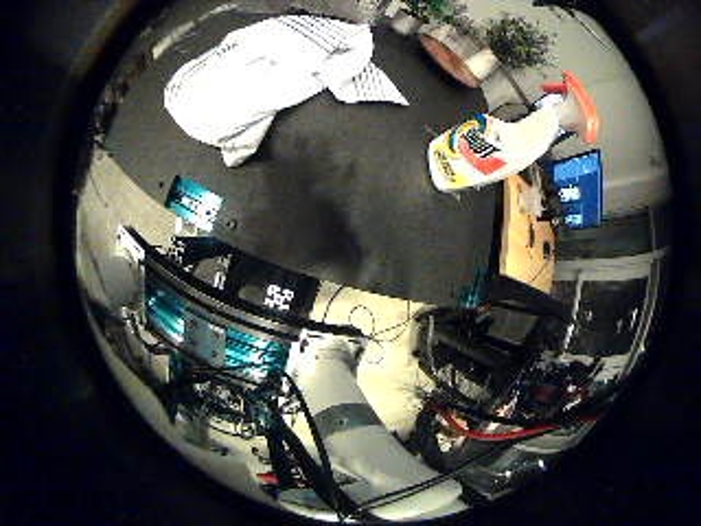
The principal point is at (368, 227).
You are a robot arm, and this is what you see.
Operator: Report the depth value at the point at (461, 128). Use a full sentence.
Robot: The camera is separated from the point at (461, 128) by 220 mm.
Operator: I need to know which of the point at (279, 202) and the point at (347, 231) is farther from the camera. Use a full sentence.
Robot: Of the point at (279, 202) and the point at (347, 231), the one sitting further away is the point at (347, 231).
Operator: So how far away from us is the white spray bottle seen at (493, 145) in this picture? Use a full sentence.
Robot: Relative to the camera, the white spray bottle seen at (493, 145) sits at a depth of 172 mm.
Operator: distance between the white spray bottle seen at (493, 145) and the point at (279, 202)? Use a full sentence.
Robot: In the real scene, the white spray bottle seen at (493, 145) and the point at (279, 202) are separated by 283 mm, point to point.
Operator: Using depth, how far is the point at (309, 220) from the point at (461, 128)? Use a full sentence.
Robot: In the real scene, the point at (309, 220) and the point at (461, 128) are separated by 265 mm, point to point.
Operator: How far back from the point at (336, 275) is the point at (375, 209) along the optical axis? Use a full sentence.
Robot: In this image, the point at (375, 209) is behind the point at (336, 275) by roughly 32 mm.
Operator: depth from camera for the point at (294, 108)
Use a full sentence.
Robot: The depth at the point at (294, 108) is 195 mm.
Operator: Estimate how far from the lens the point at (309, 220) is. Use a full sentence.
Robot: The depth at the point at (309, 220) is 195 mm.
